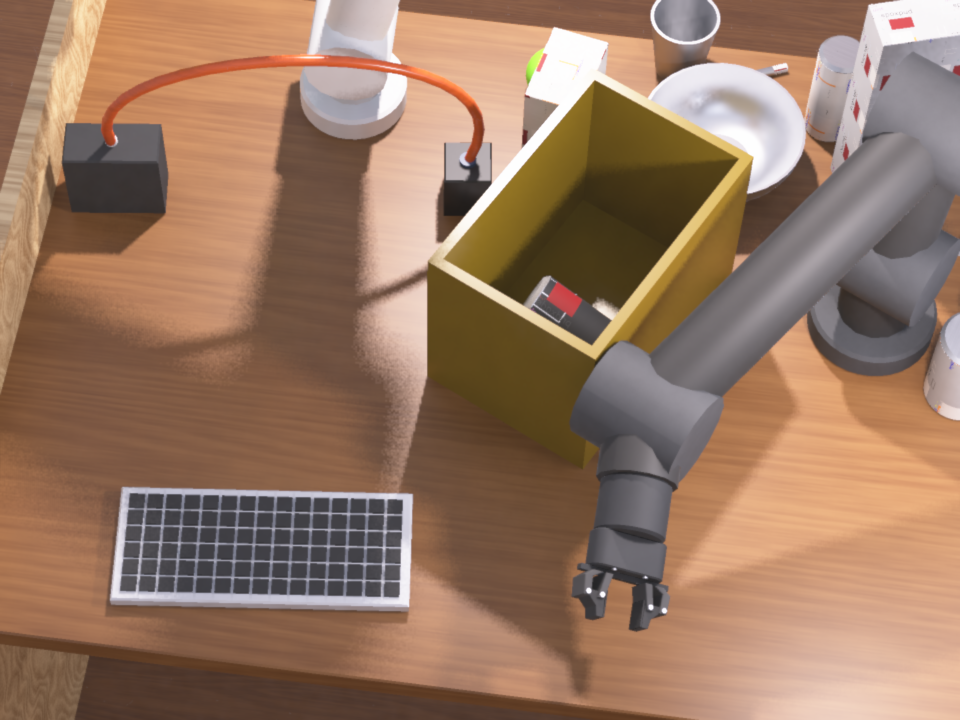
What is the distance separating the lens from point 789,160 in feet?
9.136

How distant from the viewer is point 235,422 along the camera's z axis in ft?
8.633

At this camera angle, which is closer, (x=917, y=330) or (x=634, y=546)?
(x=634, y=546)

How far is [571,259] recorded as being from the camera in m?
2.746

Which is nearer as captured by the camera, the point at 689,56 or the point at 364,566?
the point at 364,566

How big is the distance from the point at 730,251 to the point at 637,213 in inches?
4.86

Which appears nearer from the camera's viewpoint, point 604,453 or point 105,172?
point 604,453

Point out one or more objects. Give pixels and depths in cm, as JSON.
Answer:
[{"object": "cup", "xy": [682, 33], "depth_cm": 288.7}]

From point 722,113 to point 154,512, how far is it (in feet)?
2.647

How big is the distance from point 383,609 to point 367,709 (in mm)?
789

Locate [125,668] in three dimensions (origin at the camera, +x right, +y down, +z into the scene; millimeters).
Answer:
(-470, 409, 3298)

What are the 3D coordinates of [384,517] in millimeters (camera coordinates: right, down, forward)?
(-98, 162, 2559)

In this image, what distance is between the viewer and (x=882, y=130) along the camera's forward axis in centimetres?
244.0

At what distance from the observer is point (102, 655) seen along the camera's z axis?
2.513m

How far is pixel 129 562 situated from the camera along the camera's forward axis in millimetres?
2523

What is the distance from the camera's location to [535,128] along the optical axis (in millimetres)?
2709

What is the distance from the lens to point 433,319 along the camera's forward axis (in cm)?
256.3

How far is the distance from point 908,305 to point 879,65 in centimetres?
25.2
